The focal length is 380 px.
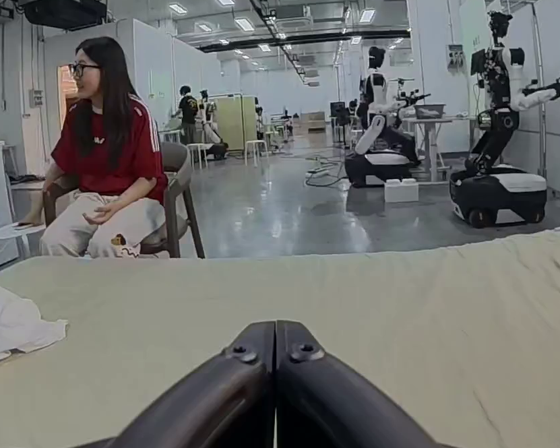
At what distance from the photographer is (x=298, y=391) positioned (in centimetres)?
8.6

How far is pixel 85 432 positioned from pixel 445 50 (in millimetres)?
6114

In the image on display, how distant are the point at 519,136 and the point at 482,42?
41.35 inches

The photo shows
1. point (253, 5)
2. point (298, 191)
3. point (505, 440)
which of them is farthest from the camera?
point (253, 5)

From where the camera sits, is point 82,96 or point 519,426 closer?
point 519,426

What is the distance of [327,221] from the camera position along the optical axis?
3084 millimetres

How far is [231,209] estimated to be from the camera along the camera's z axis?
3.779 meters

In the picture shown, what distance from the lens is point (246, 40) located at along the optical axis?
6.794 m

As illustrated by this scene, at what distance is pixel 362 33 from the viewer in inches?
255.44

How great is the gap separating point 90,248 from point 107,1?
23.220 feet

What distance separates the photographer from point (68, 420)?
1.364 feet

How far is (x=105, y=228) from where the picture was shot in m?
1.147

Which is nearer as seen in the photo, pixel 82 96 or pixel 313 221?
pixel 82 96

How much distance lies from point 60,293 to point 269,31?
23.967 ft

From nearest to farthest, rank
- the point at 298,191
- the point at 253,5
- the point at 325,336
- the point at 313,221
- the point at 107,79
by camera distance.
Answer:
the point at 325,336 → the point at 107,79 → the point at 313,221 → the point at 298,191 → the point at 253,5

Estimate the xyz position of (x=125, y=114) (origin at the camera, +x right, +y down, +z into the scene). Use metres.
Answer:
(-0.526, -0.360, 1.187)

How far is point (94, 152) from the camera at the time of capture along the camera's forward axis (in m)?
1.239

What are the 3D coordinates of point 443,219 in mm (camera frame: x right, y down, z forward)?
(1233, -1, 2741)

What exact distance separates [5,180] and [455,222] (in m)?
3.201

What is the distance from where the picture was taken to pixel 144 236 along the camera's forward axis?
1.236m

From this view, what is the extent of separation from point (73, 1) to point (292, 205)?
5.206 meters

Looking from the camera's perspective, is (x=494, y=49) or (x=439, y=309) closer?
(x=439, y=309)

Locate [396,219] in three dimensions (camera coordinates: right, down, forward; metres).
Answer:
(0.917, -0.020, 2.934)
